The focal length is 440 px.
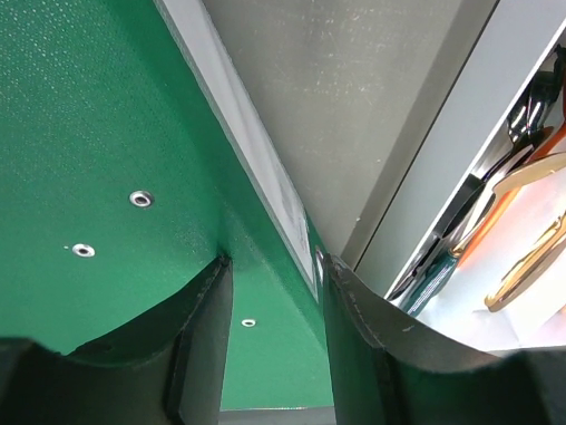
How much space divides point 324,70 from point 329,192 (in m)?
0.075

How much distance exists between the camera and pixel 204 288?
0.364 feet

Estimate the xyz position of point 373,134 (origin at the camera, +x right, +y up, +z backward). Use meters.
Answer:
(0.046, 0.039, -0.221)

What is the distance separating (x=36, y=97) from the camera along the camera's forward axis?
0.099 meters

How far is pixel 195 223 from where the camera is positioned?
13.6cm

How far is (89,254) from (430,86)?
16.6 centimetres

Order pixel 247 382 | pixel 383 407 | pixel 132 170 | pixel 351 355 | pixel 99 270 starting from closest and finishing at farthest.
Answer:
pixel 383 407
pixel 351 355
pixel 132 170
pixel 99 270
pixel 247 382

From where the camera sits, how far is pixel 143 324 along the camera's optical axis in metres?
0.088

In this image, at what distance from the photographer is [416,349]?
73 millimetres

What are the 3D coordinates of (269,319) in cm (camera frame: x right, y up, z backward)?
(-0.6, -4.5, -18.4)

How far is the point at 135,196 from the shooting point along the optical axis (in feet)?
0.409

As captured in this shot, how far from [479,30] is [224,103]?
5.08 inches

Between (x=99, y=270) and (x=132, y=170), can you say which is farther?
(x=99, y=270)

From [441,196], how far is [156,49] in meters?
0.161

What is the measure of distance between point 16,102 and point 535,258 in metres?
0.335

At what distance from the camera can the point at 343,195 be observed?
0.249 m

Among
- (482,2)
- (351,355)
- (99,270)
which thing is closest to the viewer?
(351,355)

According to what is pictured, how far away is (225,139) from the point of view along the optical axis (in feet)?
0.399

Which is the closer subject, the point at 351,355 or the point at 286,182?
the point at 351,355

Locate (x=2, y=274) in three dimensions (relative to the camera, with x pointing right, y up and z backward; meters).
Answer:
(-0.097, -0.022, -0.148)

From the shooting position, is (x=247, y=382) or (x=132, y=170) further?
(x=247, y=382)

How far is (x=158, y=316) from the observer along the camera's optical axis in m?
0.093

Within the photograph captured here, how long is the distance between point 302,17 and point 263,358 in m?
0.155
